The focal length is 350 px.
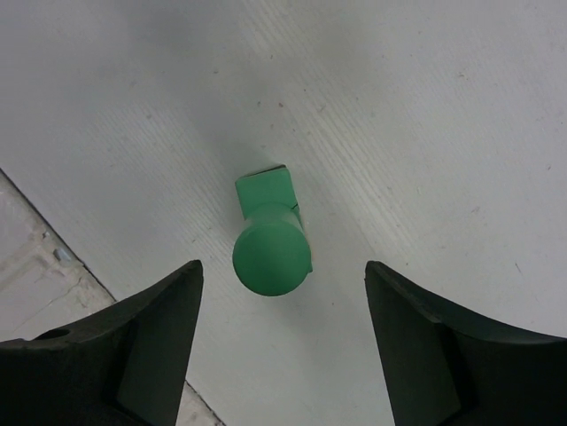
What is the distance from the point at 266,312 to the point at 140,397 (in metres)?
0.19

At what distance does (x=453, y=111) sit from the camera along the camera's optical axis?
25.4 cm

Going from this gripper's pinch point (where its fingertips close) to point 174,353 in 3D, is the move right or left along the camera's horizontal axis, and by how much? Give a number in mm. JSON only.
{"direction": "left", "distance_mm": 36}

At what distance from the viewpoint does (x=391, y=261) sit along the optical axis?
27.0 centimetres

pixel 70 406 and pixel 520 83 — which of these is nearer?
pixel 70 406

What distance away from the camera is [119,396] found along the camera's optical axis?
0.07 m

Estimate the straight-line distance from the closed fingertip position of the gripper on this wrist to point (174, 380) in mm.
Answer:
63

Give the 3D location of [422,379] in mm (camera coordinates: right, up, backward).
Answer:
(34, -42, -90)

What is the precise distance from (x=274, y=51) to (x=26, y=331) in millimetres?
272

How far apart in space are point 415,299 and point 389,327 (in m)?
0.02

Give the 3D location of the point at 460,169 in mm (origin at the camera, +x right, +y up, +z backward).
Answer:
(128, 37, -261)

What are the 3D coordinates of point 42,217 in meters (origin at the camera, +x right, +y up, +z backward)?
(-0.180, 0.001, -0.250)

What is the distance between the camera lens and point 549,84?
255 mm

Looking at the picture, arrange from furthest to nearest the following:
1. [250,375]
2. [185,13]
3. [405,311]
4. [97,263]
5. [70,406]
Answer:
1. [250,375]
2. [97,263]
3. [185,13]
4. [405,311]
5. [70,406]

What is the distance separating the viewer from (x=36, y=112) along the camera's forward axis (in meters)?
0.24

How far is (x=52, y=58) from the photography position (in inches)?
9.16

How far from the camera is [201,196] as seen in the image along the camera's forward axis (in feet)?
0.83

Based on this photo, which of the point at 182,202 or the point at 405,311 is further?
the point at 182,202

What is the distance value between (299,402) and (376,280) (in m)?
0.20

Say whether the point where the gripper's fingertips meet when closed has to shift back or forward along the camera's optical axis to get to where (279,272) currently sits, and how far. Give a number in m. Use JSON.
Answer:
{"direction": "back", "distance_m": 0.023}

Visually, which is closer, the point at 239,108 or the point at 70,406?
the point at 70,406

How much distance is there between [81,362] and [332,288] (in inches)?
8.81

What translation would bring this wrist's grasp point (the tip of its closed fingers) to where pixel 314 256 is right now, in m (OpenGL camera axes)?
(0.020, -0.011, -0.117)

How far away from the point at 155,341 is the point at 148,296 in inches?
0.54

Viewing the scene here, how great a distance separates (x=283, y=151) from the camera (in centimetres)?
25.2

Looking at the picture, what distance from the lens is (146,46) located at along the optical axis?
236 mm

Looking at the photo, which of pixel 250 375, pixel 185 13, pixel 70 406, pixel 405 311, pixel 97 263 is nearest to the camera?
pixel 70 406
